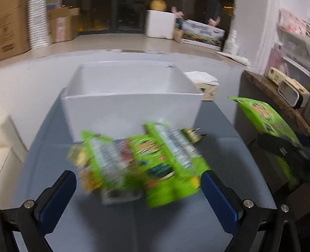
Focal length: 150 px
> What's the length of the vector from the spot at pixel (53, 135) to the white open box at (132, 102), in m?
Approximately 0.220 metres.
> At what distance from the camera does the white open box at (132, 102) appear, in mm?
278 millimetres, roughly.
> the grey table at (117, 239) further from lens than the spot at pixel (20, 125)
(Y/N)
N.
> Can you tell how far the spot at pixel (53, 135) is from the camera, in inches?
It's about 12.2 inches away.
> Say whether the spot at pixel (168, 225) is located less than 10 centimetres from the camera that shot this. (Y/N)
N.
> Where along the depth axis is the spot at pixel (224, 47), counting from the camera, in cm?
Somewhere near 79.9 centimetres.
